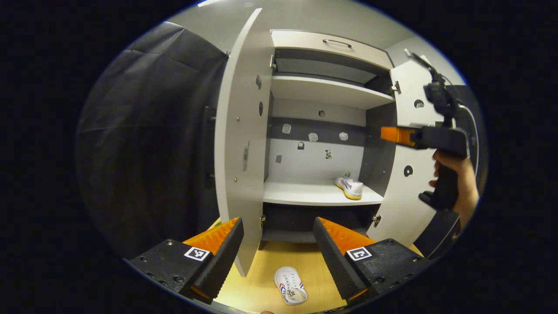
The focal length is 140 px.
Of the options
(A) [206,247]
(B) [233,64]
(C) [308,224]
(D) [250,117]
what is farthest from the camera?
(C) [308,224]

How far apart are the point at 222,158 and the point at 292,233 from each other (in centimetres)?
52.3

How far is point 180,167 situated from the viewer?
0.634m

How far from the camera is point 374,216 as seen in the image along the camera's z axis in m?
0.449

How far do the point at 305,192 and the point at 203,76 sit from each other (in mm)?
981

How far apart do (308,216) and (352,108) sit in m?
0.660

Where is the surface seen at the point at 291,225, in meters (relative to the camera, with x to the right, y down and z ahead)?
(0.058, 0.342, 0.565)

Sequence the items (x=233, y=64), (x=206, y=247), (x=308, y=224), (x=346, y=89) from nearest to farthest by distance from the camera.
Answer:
1. (x=206, y=247)
2. (x=233, y=64)
3. (x=346, y=89)
4. (x=308, y=224)

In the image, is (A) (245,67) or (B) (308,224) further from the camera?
(B) (308,224)

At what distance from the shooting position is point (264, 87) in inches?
12.34

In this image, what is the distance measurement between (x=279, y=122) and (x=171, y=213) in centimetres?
79.7

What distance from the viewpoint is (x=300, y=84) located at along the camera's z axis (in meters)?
0.422

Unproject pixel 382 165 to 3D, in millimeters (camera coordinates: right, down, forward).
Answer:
(440, 34, 471)

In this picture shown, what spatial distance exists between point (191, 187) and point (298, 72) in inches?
38.19

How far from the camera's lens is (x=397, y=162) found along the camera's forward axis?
380 millimetres

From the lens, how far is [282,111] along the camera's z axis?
0.623 meters

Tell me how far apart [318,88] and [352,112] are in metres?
0.291

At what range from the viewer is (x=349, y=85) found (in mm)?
374

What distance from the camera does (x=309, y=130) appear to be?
0.638 metres

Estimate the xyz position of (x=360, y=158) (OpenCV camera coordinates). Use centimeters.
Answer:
(42.9, -0.4, 64.4)

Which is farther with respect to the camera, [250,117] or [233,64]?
[250,117]

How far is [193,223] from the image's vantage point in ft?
2.372

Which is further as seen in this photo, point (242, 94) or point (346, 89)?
point (346, 89)
